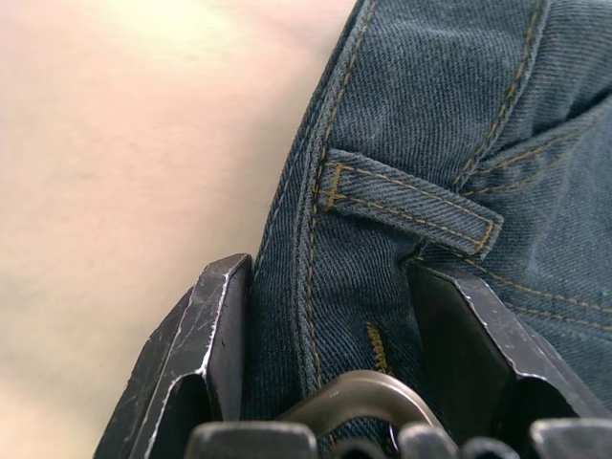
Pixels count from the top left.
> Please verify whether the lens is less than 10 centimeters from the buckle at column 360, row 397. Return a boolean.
true
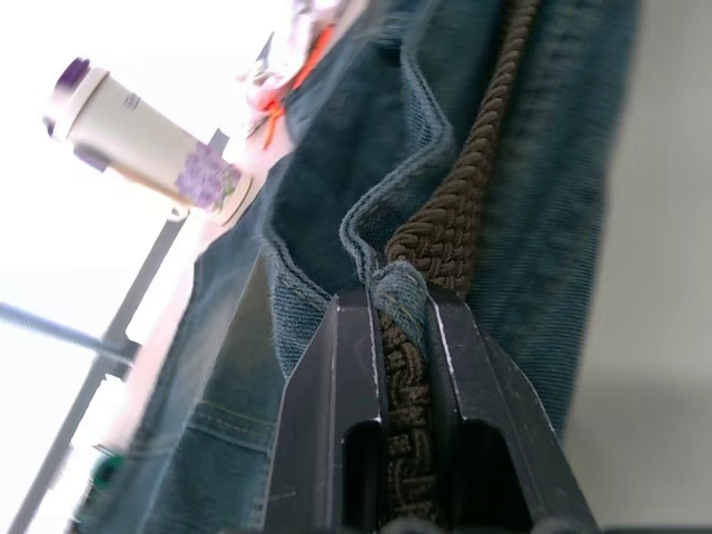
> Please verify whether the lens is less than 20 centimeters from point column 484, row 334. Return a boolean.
true
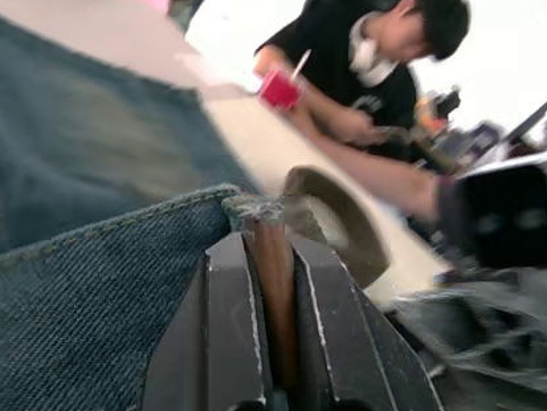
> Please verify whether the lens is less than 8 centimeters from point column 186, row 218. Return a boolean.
false
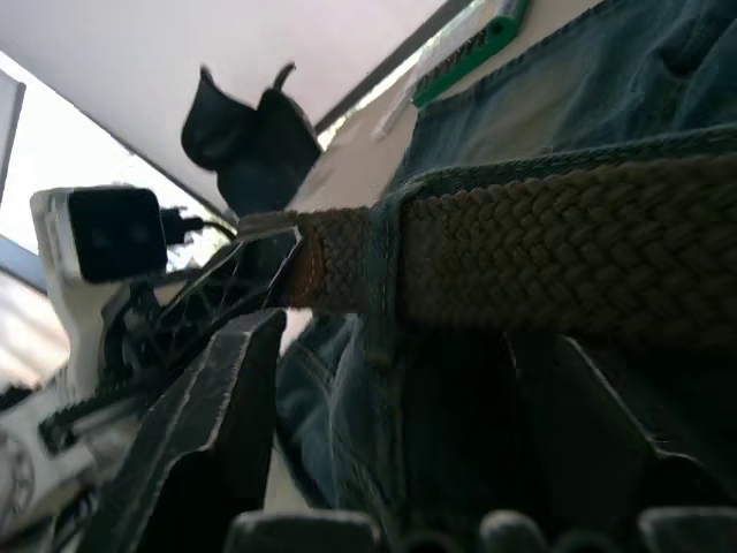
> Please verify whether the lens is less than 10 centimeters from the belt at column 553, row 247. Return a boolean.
true
